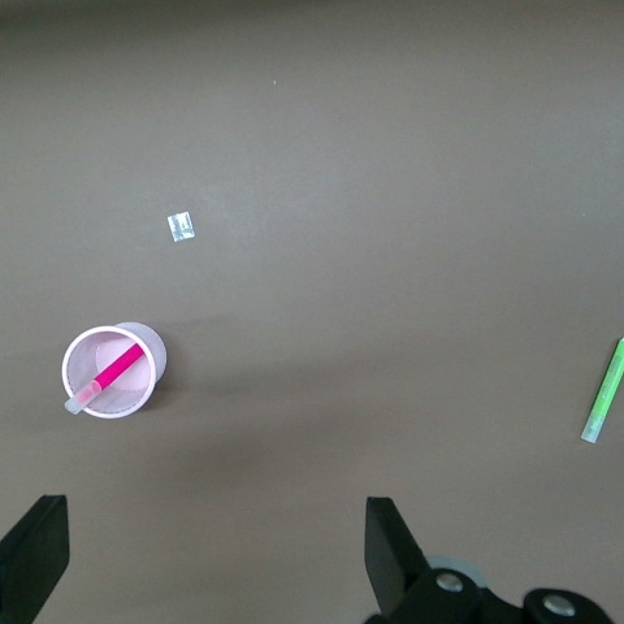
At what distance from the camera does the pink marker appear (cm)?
52.5
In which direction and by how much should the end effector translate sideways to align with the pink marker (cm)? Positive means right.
-12.8
